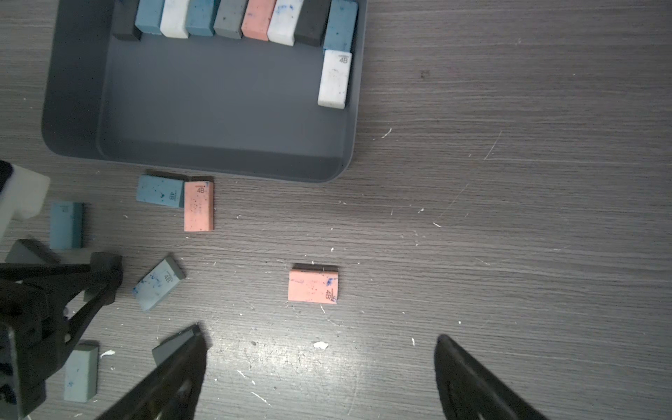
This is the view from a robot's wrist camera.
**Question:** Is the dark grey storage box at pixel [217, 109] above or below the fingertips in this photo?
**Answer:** The dark grey storage box at pixel [217, 109] appears above the fingertips in the photo.

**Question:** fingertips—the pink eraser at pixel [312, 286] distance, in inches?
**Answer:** The pink eraser at pixel [312, 286] is 4.5 inches away.

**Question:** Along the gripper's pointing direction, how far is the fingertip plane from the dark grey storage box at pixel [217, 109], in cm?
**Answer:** About 18.6 centimeters along the axis.

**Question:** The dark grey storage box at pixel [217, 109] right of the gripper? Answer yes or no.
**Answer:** No

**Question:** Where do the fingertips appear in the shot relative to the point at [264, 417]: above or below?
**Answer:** In the shot, the fingertips are above the point at [264, 417].

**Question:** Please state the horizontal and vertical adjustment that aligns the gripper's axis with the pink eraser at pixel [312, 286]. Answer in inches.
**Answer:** The in-plane displacement from the gripper axis to the pink eraser at pixel [312, 286] amounts to 0.5 inches to the left and 2.4 inches down.

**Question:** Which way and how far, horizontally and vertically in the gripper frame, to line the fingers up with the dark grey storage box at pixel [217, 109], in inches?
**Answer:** To center the dark grey storage box at pixel [217, 109] on the tool axis, the gripper moves 4.3 inches to the left and 2.7 inches up.

